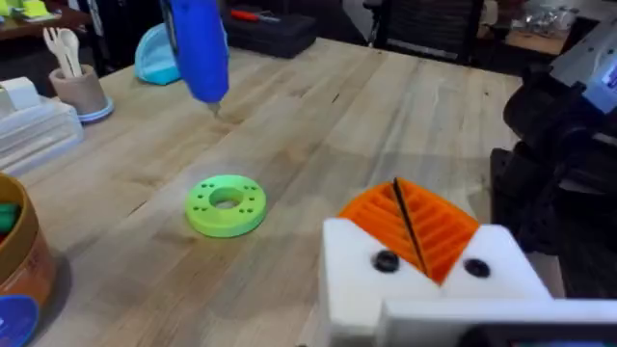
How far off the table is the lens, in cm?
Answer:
It's 28.5 cm up.
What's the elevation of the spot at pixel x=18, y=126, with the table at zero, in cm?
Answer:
It's 4.3 cm up.
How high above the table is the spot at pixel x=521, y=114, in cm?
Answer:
It's 12.3 cm up.
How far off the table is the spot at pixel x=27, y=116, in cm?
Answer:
It's 4.8 cm up.
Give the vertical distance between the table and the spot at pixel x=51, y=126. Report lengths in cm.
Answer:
Its height is 3.2 cm.
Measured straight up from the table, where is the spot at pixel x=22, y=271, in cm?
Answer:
It's 6.9 cm up.
